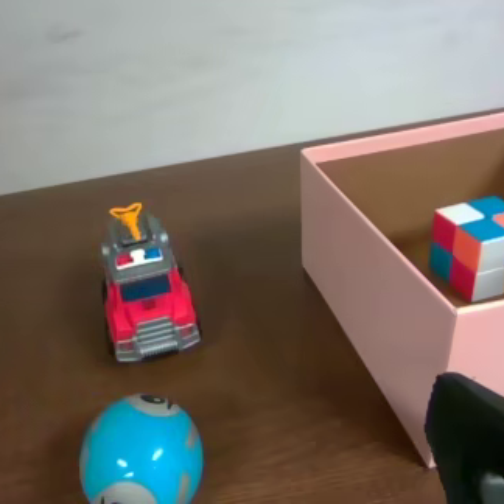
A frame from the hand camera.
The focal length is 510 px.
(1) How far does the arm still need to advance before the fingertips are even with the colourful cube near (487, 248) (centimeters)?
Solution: 21.9
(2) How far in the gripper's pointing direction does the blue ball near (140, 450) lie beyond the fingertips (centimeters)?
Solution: 8.8
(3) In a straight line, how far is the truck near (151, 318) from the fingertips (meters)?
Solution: 0.235
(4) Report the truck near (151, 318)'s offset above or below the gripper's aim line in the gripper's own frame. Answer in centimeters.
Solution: down by 12.6
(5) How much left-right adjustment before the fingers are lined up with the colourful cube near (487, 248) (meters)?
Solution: right by 0.194
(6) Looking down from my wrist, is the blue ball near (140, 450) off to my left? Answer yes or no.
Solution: yes
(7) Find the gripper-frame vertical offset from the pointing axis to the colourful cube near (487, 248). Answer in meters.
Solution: down by 0.086
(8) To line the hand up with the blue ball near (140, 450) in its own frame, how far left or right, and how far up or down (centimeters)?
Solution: left by 2.2; down by 11.8
